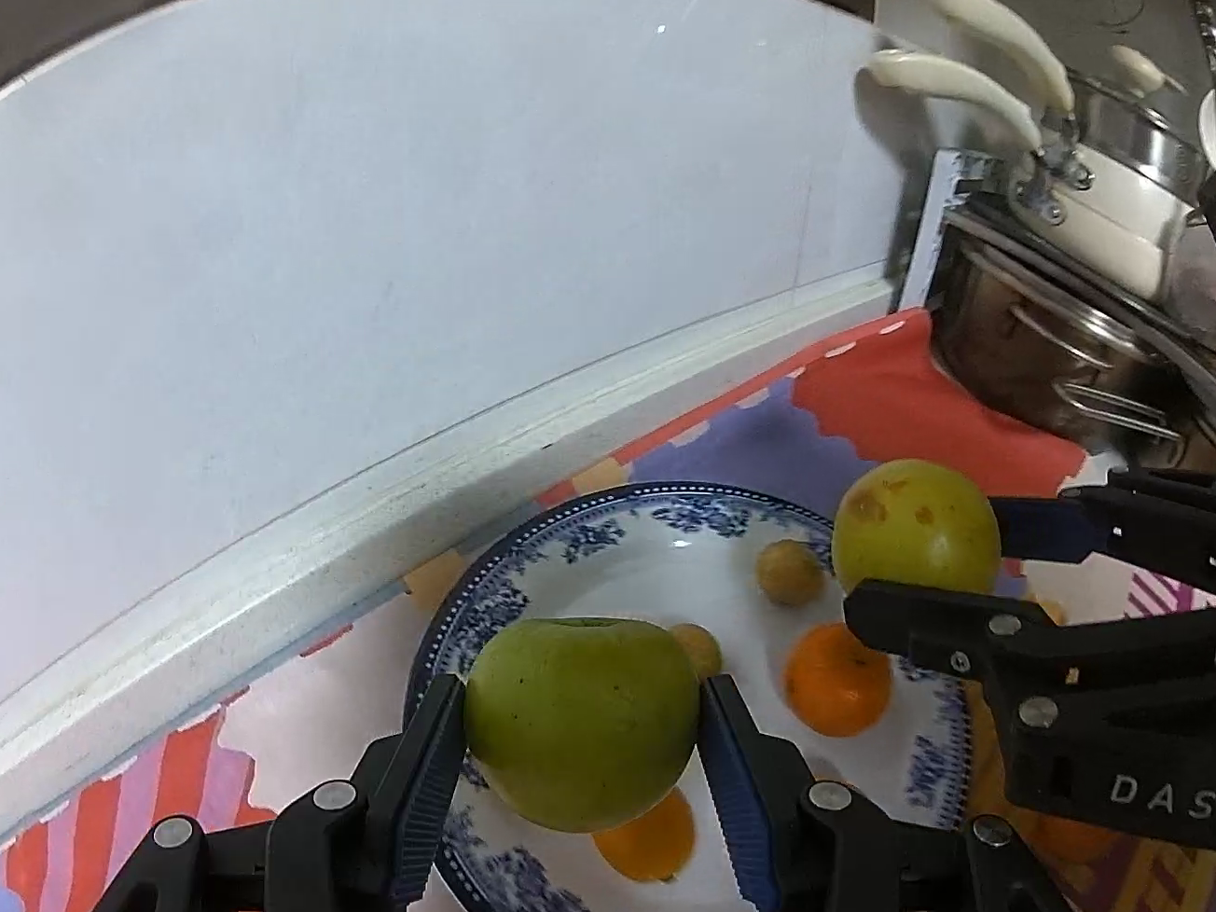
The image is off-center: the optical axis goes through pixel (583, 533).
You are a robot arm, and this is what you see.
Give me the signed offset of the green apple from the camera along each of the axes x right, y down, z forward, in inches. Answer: (0.0, 1.4, 3.9)
